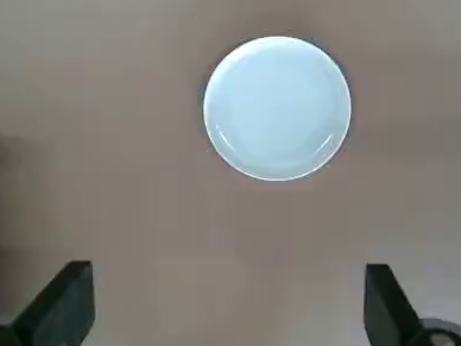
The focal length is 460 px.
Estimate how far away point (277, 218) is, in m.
0.639
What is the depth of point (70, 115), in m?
0.606
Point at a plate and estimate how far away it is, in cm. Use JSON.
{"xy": [276, 95], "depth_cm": 59.4}
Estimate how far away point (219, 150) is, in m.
0.600
